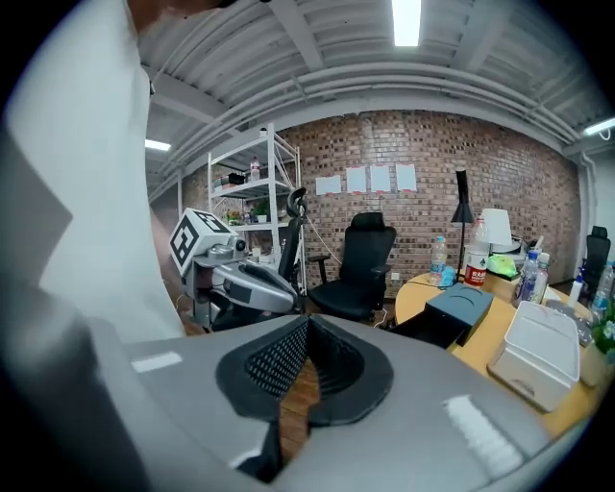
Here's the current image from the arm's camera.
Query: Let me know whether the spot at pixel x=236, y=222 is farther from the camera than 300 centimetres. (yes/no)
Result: No
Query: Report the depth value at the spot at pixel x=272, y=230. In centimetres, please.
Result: 122.8 centimetres
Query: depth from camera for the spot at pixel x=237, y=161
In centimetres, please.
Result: 147.2 centimetres
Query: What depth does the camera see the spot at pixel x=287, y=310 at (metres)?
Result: 0.170 metres
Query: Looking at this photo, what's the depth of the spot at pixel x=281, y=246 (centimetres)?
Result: 163.7 centimetres
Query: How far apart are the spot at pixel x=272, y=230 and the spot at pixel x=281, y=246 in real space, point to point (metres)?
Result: 0.432 metres
